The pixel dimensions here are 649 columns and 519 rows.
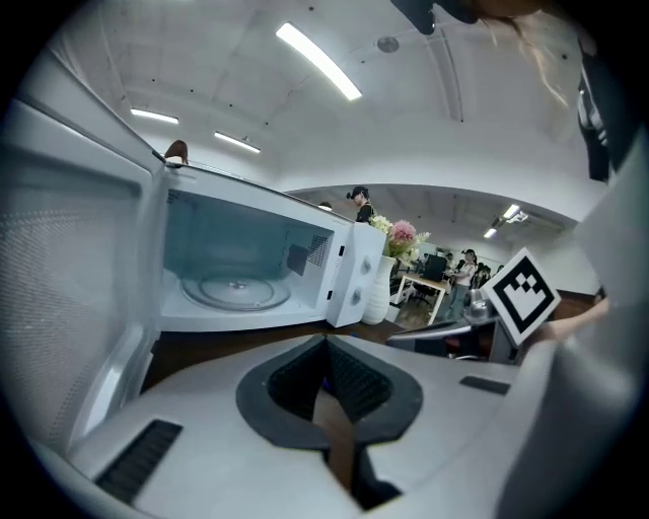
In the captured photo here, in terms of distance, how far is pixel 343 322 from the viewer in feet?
1.124

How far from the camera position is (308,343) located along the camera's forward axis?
0.301 ft

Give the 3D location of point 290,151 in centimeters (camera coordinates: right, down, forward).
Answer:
(-104.5, -334.2, 409.3)

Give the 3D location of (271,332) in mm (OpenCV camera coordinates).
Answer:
(-104, 145, 274)

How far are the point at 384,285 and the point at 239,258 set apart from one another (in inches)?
17.54

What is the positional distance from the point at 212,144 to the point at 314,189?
3.232m

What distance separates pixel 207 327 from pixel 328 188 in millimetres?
3609

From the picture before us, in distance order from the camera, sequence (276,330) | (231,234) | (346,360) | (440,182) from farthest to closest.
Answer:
1. (440,182)
2. (231,234)
3. (276,330)
4. (346,360)

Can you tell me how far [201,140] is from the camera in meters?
2.820

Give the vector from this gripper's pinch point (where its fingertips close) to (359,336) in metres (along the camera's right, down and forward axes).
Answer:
(0.077, 0.132, 0.232)

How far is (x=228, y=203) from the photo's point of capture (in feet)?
0.607

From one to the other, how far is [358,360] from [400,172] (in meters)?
2.895

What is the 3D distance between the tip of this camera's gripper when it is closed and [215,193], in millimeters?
212

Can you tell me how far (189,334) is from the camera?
0.190 metres

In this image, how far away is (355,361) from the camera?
0.072 metres

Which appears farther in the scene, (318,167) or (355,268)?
(318,167)

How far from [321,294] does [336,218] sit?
0.532 ft

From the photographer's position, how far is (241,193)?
7.30 inches

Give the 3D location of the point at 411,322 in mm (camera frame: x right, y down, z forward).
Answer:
(1454, 1066, 2255)

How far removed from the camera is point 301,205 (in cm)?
24.4

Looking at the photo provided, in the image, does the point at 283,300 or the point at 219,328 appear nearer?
the point at 219,328

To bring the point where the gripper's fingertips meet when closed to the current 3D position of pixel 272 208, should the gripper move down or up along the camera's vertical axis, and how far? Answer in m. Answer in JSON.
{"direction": "up", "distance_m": 0.131}

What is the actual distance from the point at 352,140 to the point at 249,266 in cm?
354.8

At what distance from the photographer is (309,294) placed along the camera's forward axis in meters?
0.342

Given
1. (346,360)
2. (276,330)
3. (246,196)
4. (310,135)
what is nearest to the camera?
(346,360)

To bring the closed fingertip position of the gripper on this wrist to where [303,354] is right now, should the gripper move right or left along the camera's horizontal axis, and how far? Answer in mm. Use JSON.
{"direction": "left", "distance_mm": 20}

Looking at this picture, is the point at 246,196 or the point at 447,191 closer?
the point at 246,196
